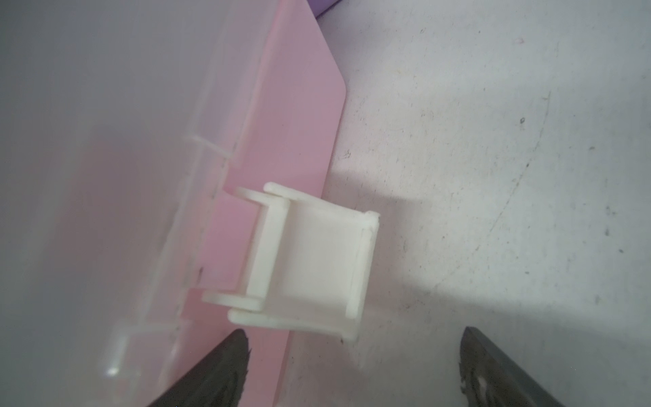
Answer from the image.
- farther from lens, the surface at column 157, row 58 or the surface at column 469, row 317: the surface at column 469, row 317
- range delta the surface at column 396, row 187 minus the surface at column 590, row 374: 0.05 meters
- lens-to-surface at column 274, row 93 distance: 0.10 meters
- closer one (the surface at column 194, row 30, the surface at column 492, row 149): the surface at column 194, row 30
